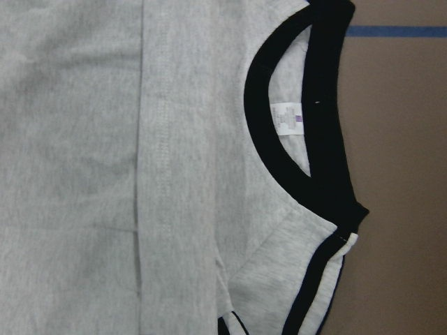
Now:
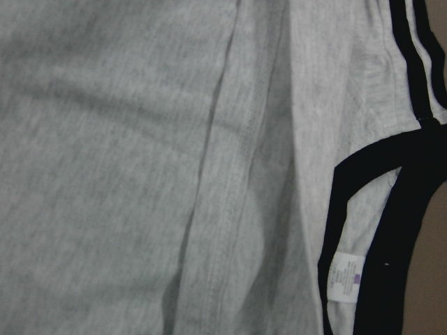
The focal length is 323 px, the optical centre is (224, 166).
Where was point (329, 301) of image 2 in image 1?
[280, 136]
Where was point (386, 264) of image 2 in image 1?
[317, 102]
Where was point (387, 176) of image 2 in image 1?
[299, 45]
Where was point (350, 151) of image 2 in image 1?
[264, 37]
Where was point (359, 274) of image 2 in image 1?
[300, 115]
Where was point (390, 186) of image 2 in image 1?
[304, 51]
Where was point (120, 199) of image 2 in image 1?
[126, 108]
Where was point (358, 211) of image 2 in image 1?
[285, 75]
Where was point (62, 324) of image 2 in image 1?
[114, 179]
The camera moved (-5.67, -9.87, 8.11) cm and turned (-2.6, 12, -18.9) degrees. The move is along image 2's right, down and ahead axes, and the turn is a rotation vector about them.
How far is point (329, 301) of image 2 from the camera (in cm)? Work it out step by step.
In image 1: (280, 136)
Lens distortion: small
Without the rotation = (280, 136) rotated by (2.6, -12, 18.9) degrees = (222, 131)
Shift in y = 131 - 301 = -170 px
Pixels from centre = 131 - 166 = -35 px
Depth = (focal length * move down - pixels from centre * move ahead) / shift = (323 * (-9.87) - (-35) * 8.11) / (-170) = (-3188.01 - (-283.85)) / (-170) = -2904.16 / (-170) = 17.1 cm
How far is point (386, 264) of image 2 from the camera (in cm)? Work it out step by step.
In image 1: (317, 102)
Lens distortion: small
Without the rotation = (317, 102) rotated by (2.6, -12, 18.9) degrees = (266, 112)
Shift in y = 112 - 264 = -152 px
Pixels from centre = 112 - 166 = -54 px
Depth = (focal length * move down - pixels from centre * move ahead) / shift = (323 * (-9.87) - (-54) * 8.11) / (-152) = (-3188.01 - (-437.94)) / (-152) = -2750.07 / (-152) = 18.1 cm
